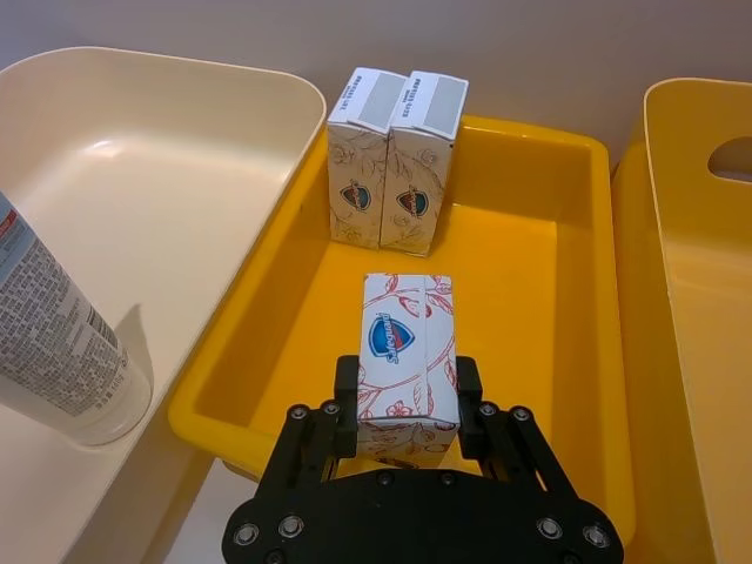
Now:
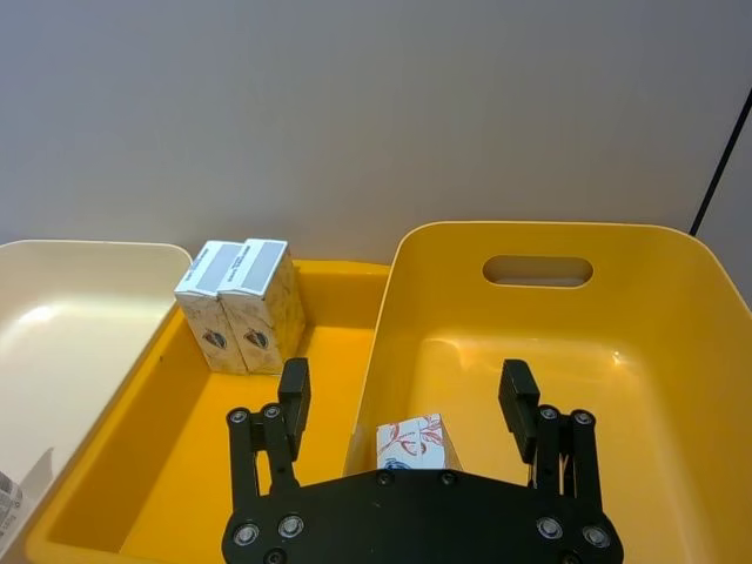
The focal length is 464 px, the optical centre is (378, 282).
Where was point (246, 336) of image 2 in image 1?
[400, 197]
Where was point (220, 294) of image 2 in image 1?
[392, 131]
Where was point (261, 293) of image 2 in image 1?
[451, 136]
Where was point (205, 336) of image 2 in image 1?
[344, 191]
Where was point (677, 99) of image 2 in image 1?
out of view
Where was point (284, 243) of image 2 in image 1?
[466, 83]
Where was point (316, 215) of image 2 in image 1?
[511, 50]
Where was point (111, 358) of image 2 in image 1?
[197, 212]
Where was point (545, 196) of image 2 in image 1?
out of view
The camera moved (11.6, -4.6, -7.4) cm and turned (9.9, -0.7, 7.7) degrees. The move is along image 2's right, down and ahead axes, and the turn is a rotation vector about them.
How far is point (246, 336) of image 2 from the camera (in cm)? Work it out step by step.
In image 1: (400, 197)
Lens distortion: small
Corrected for the turn = (400, 197) rotated by (-9.9, 0.7, -7.7) degrees = (399, 275)
Shift in x = 399 - 246 = 153 px
Pixels from centre = 399 - 378 = 21 px
Depth = (focal length * move right - pixels from centre * move ahead) / shift = (464 * 11.6 - 21 * (-7.4)) / 153 = (5382.4 - (-155.4)) / 153 = 5537.8 / 153 = 36.2 cm
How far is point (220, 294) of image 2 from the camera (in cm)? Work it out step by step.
In image 1: (392, 131)
Lens distortion: small
Corrected for the turn = (392, 131) rotated by (-9.9, 0.7, -7.7) degrees = (383, 215)
Shift in x = 383 - 220 = 163 px
Pixels from centre = 383 - 378 = 5 px
Depth = (focal length * move right - pixels from centre * move ahead) / shift = (464 * 11.6 - 5 * (-7.4)) / 163 = (5382.4 - (-37)) / 163 = 5419.4 / 163 = 33.2 cm
